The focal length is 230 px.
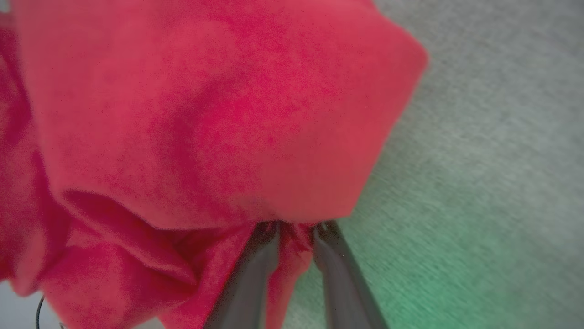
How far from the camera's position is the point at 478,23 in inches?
2.84

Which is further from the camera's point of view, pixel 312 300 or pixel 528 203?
pixel 312 300

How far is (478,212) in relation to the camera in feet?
0.242

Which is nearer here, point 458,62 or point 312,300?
point 458,62

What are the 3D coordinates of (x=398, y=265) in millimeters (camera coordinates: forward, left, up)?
(82, -39, -37)

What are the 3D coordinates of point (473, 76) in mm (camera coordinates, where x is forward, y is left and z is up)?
(73, -61, 29)

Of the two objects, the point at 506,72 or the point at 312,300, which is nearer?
the point at 506,72

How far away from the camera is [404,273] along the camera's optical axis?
0.081 meters

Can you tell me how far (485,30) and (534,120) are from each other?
3.3 centimetres

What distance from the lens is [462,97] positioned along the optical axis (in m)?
0.074

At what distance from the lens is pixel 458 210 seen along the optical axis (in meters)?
0.075

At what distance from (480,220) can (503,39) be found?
0.198ft

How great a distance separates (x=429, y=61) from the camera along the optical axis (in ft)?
0.250

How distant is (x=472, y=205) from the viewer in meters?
0.074

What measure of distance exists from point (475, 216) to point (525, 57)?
2.15 inches

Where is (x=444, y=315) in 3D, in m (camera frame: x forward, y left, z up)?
(0.079, -0.055, -0.055)

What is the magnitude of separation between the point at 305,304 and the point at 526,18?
0.132 meters

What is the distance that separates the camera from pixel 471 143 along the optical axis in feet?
0.242

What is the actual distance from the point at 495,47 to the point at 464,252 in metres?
0.069

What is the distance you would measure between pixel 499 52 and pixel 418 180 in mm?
49

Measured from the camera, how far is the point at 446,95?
75 mm
